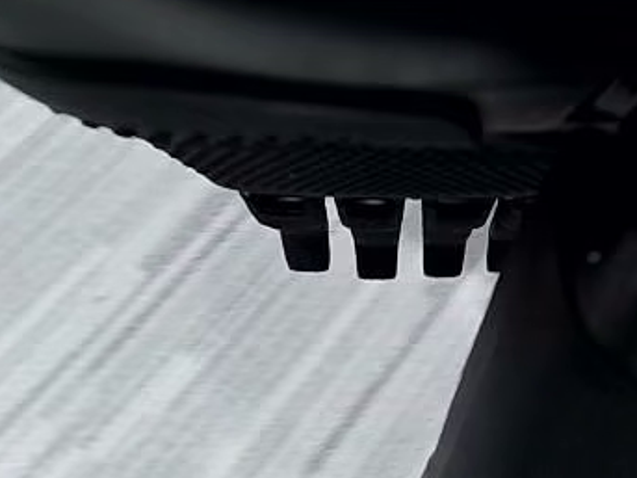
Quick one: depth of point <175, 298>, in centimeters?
73.4 cm
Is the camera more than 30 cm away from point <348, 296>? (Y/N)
Y
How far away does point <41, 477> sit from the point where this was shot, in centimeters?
64.0 cm
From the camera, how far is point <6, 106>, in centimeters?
98.4 cm
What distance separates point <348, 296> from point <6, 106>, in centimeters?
63.8 cm
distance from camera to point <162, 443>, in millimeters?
632 mm
